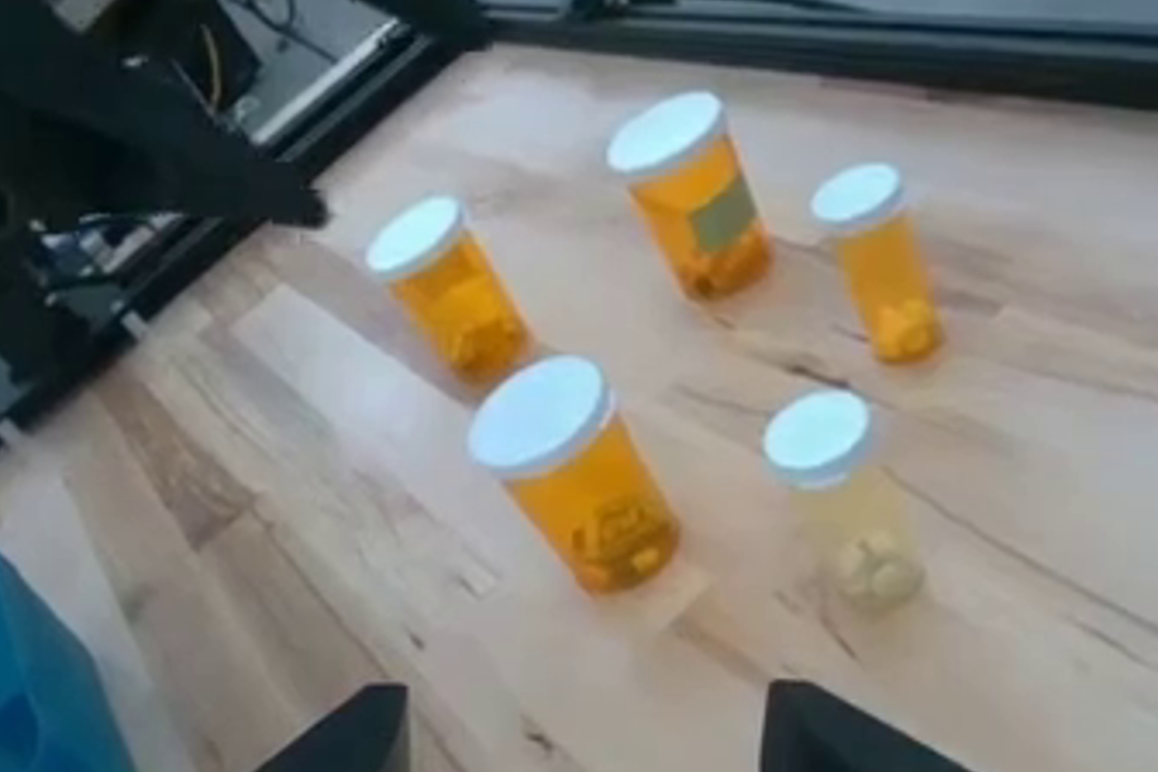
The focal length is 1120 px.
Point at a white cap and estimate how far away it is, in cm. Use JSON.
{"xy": [546, 415], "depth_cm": 33.4}
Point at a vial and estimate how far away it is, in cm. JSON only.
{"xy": [677, 156], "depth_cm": 40.0}
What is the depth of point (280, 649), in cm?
44.2
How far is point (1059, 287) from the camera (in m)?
0.354
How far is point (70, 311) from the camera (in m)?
0.758
